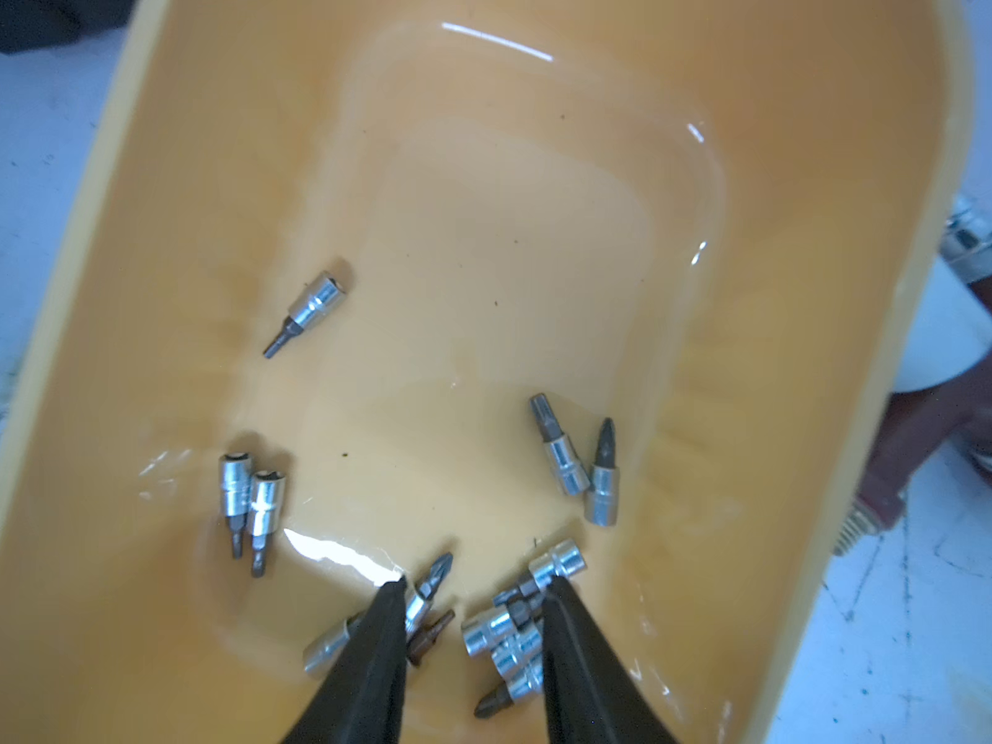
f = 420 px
horizontal and vertical fingertip correction for the storage box located at (73, 334) (cm): left by 8 and up by 5
